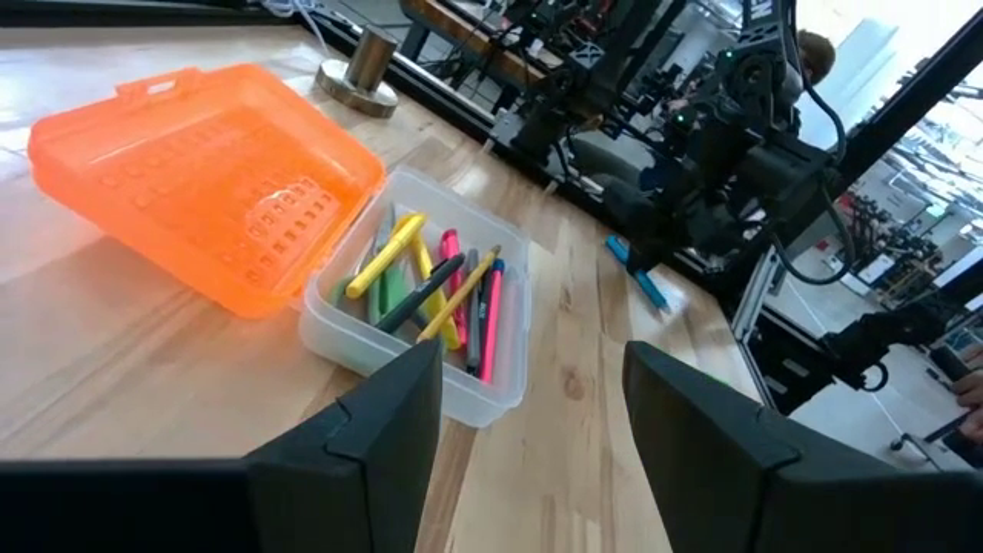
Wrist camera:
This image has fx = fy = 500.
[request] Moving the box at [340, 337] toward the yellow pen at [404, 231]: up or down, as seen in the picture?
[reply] Up
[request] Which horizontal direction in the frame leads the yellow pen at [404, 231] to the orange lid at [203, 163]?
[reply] Left
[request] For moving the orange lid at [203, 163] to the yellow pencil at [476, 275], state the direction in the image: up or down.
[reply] Down
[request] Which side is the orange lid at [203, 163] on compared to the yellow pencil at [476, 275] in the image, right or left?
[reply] Left
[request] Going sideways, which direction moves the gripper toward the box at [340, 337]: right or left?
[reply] Left
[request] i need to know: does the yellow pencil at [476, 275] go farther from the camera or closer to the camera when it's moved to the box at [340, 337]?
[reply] Closer
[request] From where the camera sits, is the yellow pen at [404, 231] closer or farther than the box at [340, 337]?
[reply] Farther
